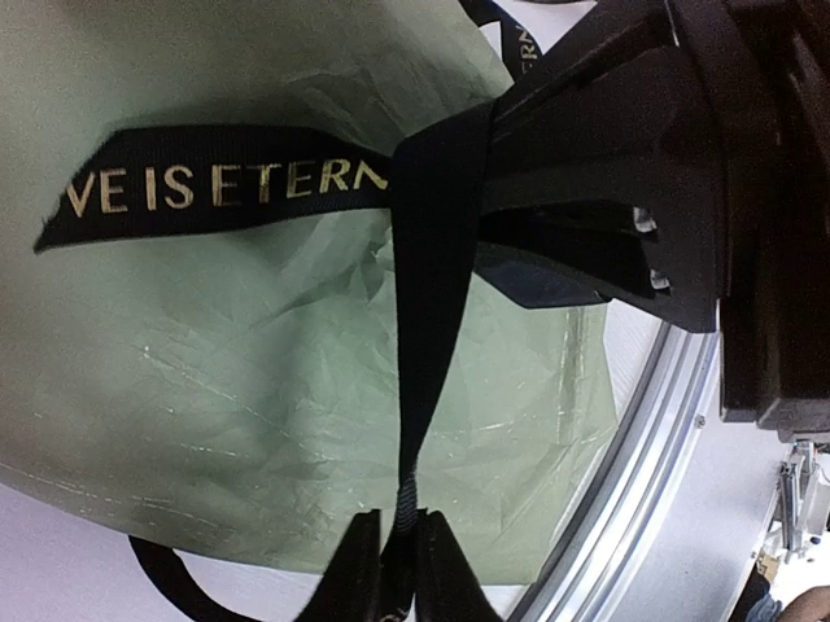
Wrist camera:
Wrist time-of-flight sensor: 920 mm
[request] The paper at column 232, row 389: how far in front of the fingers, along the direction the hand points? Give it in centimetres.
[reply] 3 cm
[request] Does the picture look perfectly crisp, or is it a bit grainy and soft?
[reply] It looks a bit grainy and soft.
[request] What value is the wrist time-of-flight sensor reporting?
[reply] The wrist time-of-flight sensor reports 920 mm.
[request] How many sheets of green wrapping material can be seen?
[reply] There is one green sheet.
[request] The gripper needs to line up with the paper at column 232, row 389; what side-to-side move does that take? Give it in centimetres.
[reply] left: 5 cm
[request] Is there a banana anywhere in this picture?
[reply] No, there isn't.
